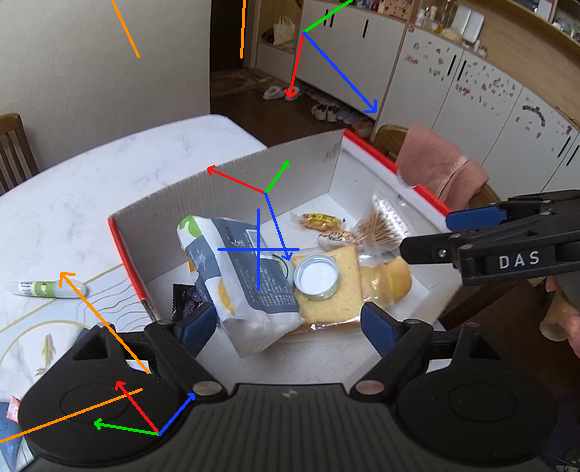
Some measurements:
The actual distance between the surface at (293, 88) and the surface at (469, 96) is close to 61.5 in.
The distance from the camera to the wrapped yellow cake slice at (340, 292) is 9.6 in.
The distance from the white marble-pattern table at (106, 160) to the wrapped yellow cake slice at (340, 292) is 17.3 in.
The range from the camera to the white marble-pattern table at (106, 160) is 15.7 in.
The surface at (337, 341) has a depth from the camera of 10.3 in.
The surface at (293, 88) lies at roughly 90.2 in from the camera.
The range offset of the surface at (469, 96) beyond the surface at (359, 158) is 36.0 in.
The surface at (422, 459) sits 1.3 in from the camera.
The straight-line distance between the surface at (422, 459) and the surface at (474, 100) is 70.6 in.
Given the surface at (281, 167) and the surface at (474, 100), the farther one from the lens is the surface at (474, 100).
